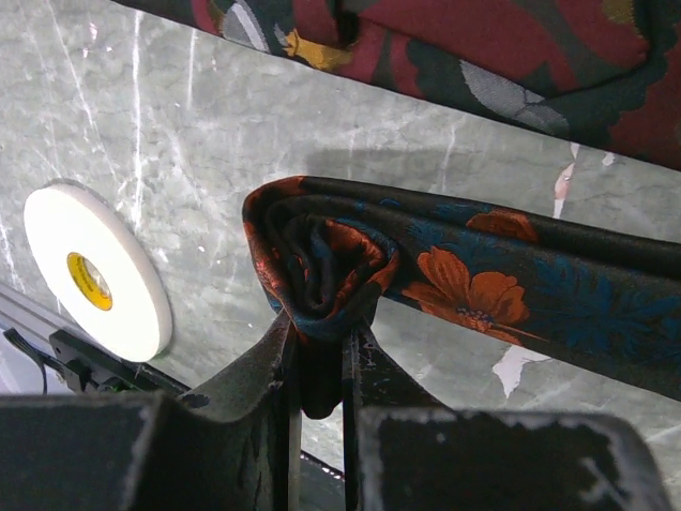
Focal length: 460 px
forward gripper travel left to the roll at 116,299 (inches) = 3
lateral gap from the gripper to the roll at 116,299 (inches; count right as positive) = -5
